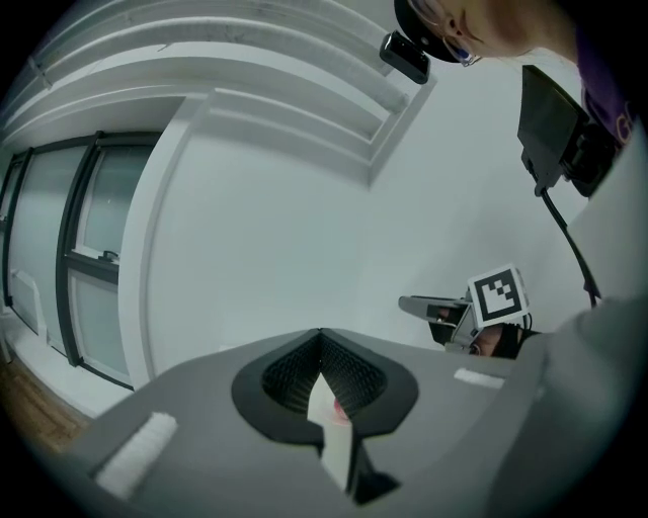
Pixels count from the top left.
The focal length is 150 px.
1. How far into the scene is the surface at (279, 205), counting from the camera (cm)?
approximately 59.2 cm
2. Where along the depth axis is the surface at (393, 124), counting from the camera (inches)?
approximately 27.0 in
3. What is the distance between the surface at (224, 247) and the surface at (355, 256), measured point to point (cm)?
approximately 58.3 cm
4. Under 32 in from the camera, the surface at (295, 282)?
yes
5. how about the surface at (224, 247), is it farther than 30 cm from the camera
yes
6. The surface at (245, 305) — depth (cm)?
approximately 52.4 cm
